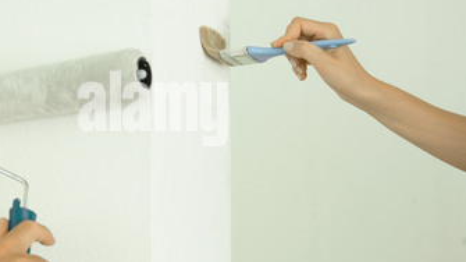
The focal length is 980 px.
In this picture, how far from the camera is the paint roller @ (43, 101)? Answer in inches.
Approx. 49.2 inches.
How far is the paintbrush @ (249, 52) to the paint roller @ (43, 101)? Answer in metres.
Approx. 0.275 metres.
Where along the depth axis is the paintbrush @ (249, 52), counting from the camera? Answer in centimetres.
Approx. 128.0 centimetres.
